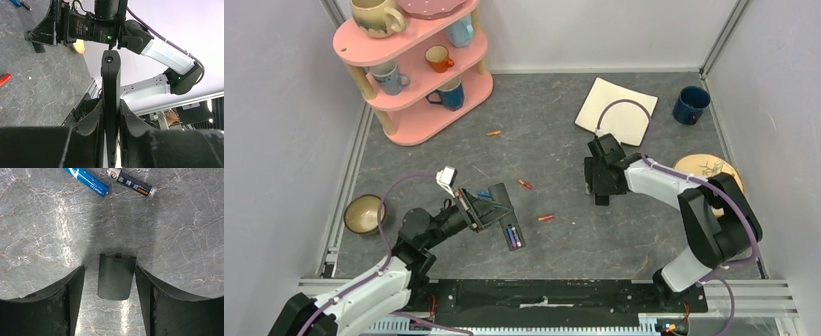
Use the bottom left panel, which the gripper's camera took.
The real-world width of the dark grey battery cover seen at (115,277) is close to 0.037 metres.
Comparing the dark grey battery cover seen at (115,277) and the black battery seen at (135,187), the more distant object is the dark grey battery cover.
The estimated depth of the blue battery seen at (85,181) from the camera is 0.109 metres.
